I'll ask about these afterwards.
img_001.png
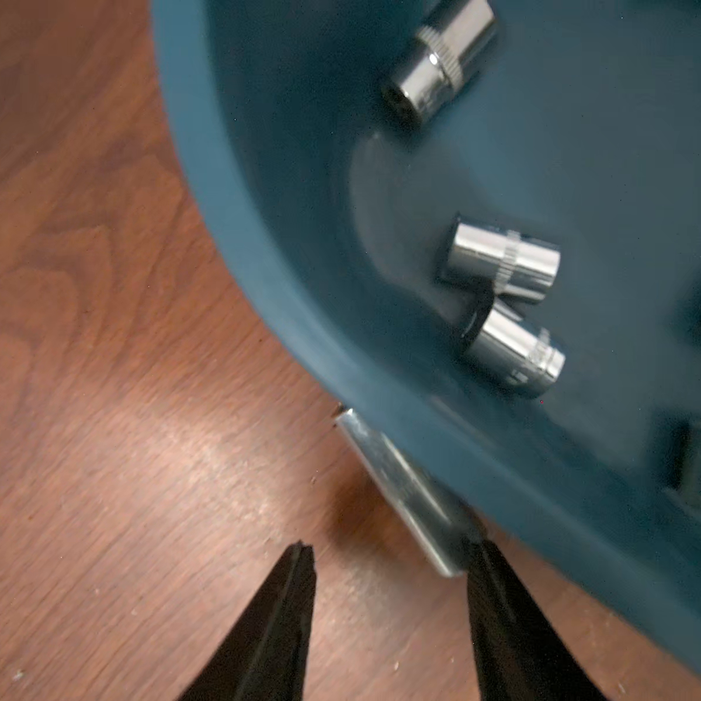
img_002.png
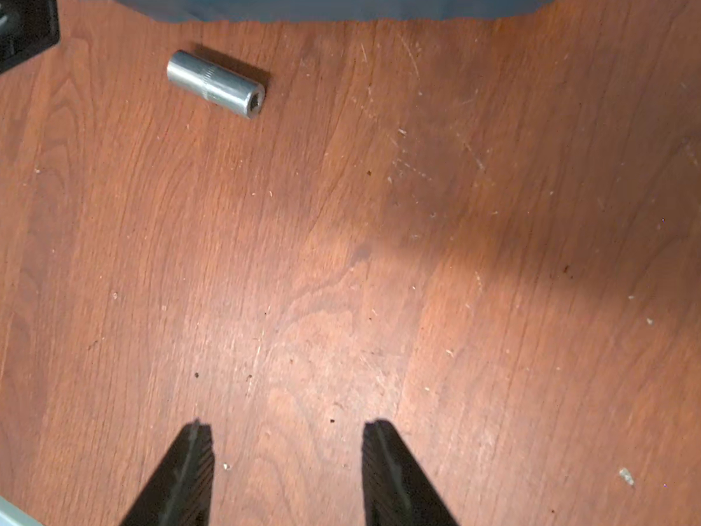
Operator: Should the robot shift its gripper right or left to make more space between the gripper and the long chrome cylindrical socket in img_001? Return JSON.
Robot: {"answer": "left"}
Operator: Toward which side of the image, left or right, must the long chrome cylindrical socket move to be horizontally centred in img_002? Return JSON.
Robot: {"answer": "right"}
